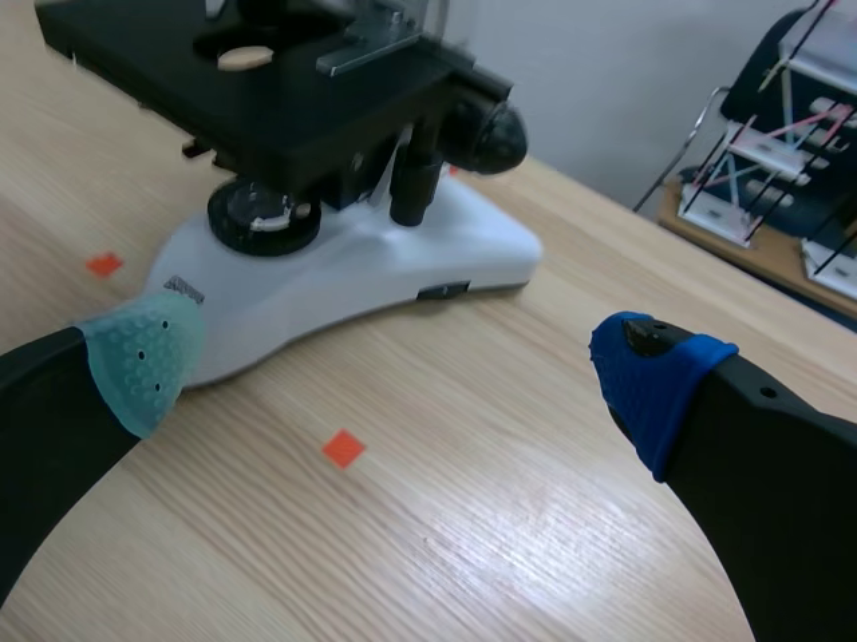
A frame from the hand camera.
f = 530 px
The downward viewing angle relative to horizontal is 49 degrees.
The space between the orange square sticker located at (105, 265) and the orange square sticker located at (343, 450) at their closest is 0.19m.
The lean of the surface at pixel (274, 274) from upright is 65 degrees.
